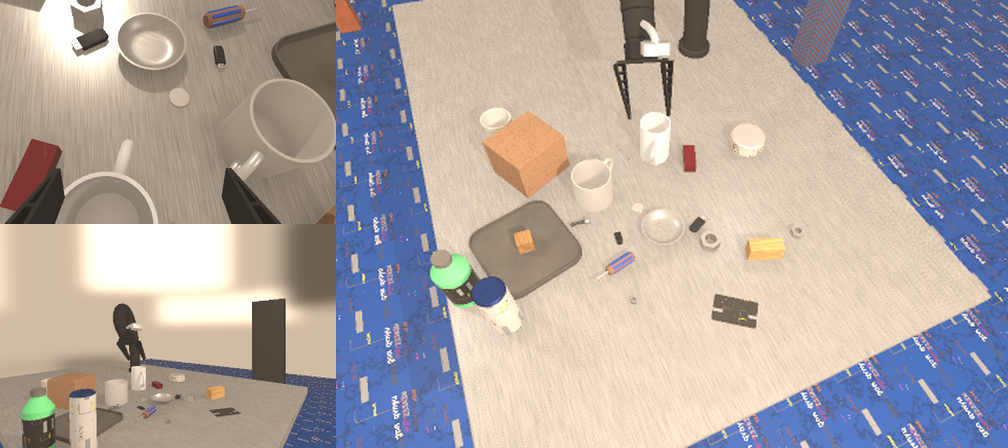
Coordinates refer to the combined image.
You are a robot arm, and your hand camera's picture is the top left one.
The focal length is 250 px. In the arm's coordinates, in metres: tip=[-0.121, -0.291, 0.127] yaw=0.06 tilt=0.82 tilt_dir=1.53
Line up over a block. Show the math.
Block: at (31, 172)
Going straight down, the gripper lands at: (129, 203)
Offset right in the picture ≈ -0.093 m
Offset up in the picture ≈ 0.026 m
Picture right, in the arm's axes = (cos(yaw), sin(yaw)) = (cos(0.06), sin(0.06)) = (0.998, 0.060)
Picture up, in the arm's axes = (-sin(yaw), cos(yaw)) = (-0.060, 0.998)
Move = offset right · picture right + offset up · picture up = -0.093 · (0.998, 0.060) + 0.026 · (-0.060, 0.998) = (-0.094, 0.020) m
Target = tip + move = (-0.121, -0.291) + (-0.094, 0.020) = (-0.215, -0.271) m
Distance to move = √((-0.094)² + 0.020²) = 0.096 m
Lined up before the move (within 0.02 m)? 0.096 ≥ 0.02, so no
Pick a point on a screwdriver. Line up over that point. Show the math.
Screwdriver: at (225, 15)
Going straight down, the gripper lands at: (129, 203)
Offset right in the picture ≈ 0.126 m
Offset up in the picture ≈ 0.244 m
Picture right, in the arm's axes = (cos(yaw), sin(yaw)) = (cos(0.06), sin(0.06)) = (0.998, 0.060)
Picture up, in the arm's axes = (-sin(yaw), cos(yaw)) = (-0.060, 0.998)
Move = offset right · picture right + offset up · picture up = 0.126 · (0.998, 0.060) + 0.244 · (-0.060, 0.998) = (0.111, 0.251) m
Target = tip + move = (-0.121, -0.291) + (0.111, 0.251) = (-0.010, -0.040) m
Distance to move = √(0.111² + 0.251²) = 0.274 m
Lined up before the move (within 0.02 m)? 0.274 ≥ 0.02, so no
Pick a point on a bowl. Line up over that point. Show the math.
Bowl: at (150, 40)
Going straight down, the gripper lands at: (129, 203)
Offset right in the picture ≈ 0.023 m
Offset up in the picture ≈ 0.204 m
Picture right, in the arm's axes = (cos(yaw), sin(yaw)) = (cos(0.06), sin(0.06)) = (0.998, 0.060)
Picture up, in the arm's axes = (-sin(yaw), cos(yaw)) = (-0.060, 0.998)
Move = offset right · picture right + offset up · picture up = 0.023 · (0.998, 0.060) + 0.204 · (-0.060, 0.998) = (0.011, 0.205) m
Target = tip + move = (-0.121, -0.291) + (0.011, 0.205) = (-0.110, -0.086) m
Distance to move = √(0.011² + 0.205²) = 0.205 m
Lined up before the move (within 0.02 m)? 0.205 ≥ 0.02, so no
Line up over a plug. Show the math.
Plug: at (90, 40)
Going straight down, the gripper lands at: (129, 203)
Offset right in the picture ≈ -0.054 m
Offset up in the picture ≈ 0.195 m
Picture right, in the arm's axes = (cos(yaw), sin(yaw)) = (cos(0.06), sin(0.06)) = (0.998, 0.060)
Picture up, in the arm's axes = (-sin(yaw), cos(yaw)) = (-0.060, 0.998)
Move = offset right · picture right + offset up · picture up = -0.054 · (0.998, 0.060) + 0.195 · (-0.060, 0.998) = (-0.066, 0.191) m
Target = tip + move = (-0.121, -0.291) + (-0.066, 0.191) = (-0.187, -0.100) m
Distance to move = √((-0.066)² + 0.191²) = 0.202 m
Lined up before the move (within 0.02 m)? 0.202 ≥ 0.02, so no
